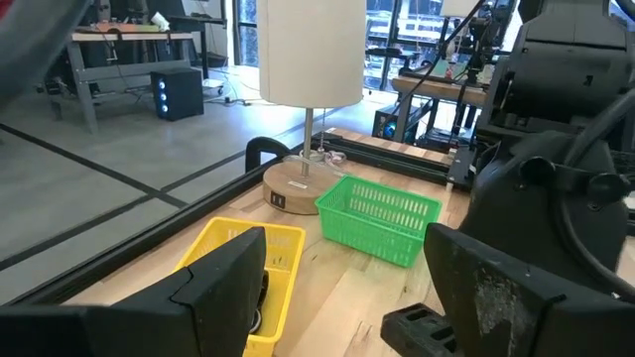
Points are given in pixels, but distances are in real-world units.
How far is it from pixel x=154, y=33 over to pixel x=440, y=76? Tell me briefly.
Answer: About 9.4 feet, straight-line.
What's the distance between pixel x=57, y=175 and pixel x=389, y=233? Tell me briefly.
Answer: Somewhere around 8.7 feet.
Please report the distance between the lens and pixel x=154, y=33. Tell me briefly.
Answer: About 10.5 feet from the camera.
Pixel x=169, y=60 farther than pixel x=100, y=31 by? Tell me briefly.
Answer: Roughly 2.2 feet farther from the camera.
Pixel x=440, y=76 or pixel x=63, y=120: which one is nearer the camera? Tell me briefly.
Answer: Going with pixel x=440, y=76.
